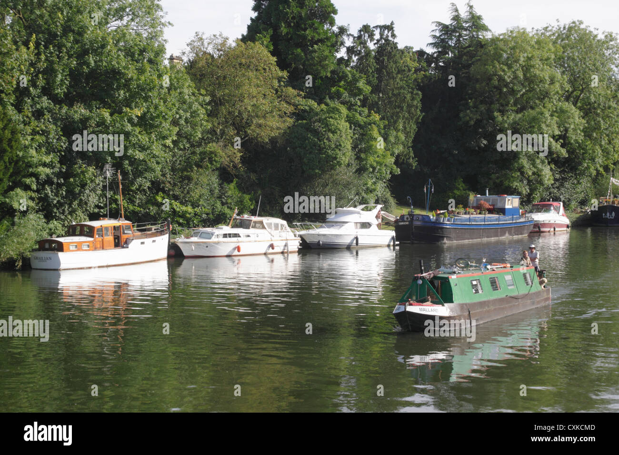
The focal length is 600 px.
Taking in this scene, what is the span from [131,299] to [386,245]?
2784 centimetres

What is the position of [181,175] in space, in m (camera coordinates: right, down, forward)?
(-10.26, -4.13, 48.09)

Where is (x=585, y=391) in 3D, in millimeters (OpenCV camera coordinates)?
(6988, 4147, 15203)

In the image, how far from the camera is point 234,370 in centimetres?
1680

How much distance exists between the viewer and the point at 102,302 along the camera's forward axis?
25.6m

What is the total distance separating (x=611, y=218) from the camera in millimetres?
69875

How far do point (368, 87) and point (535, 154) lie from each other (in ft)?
72.8

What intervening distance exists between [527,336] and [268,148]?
128ft

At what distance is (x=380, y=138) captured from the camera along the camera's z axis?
2434 inches

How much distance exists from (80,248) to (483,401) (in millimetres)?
26802

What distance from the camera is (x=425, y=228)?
5162cm

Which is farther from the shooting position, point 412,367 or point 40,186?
point 40,186

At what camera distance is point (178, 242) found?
135 ft

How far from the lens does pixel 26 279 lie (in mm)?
31234

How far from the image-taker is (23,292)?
90.7ft

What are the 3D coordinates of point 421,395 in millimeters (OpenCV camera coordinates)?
(2769, 4174, 14914)

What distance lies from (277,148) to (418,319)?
38.4 metres

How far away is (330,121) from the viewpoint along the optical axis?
55.2 metres

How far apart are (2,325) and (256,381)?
1106cm
